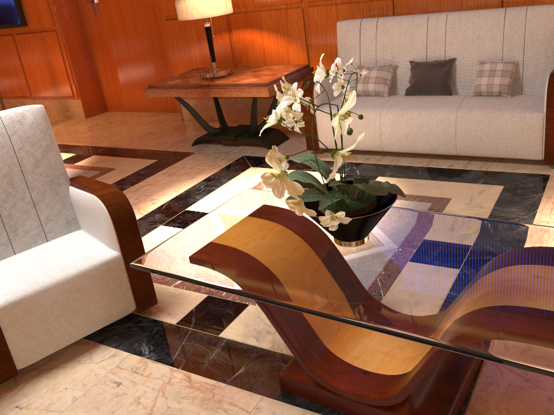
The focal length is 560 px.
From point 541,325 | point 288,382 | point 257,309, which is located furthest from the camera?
point 257,309

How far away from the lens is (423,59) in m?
4.04

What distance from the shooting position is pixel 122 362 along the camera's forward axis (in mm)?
2313

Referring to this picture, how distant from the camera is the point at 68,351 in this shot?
2430 millimetres

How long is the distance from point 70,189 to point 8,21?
196 inches

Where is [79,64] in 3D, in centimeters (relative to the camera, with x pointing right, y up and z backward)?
(-232, 168, -659)

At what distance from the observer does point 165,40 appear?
561 cm

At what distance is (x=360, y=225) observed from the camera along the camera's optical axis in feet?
5.88

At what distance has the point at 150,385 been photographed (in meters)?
2.16

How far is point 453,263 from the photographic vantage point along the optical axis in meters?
1.72

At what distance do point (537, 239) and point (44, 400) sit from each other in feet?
6.10

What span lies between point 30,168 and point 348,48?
2668 millimetres

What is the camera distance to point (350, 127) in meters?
4.08

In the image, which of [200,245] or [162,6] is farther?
[162,6]

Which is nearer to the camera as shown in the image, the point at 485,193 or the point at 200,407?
the point at 200,407

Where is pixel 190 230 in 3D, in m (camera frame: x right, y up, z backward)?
(-0.34, -0.09, -2.20)

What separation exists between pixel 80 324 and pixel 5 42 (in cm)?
573

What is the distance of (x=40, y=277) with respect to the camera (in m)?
2.29

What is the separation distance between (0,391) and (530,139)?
10.3ft

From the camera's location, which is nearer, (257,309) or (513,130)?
(257,309)

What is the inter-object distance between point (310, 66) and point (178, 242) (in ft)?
9.73

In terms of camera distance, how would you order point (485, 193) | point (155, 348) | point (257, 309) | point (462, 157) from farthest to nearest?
point (462, 157) → point (485, 193) → point (257, 309) → point (155, 348)

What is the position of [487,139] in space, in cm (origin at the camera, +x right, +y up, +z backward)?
(135, 44, -360)
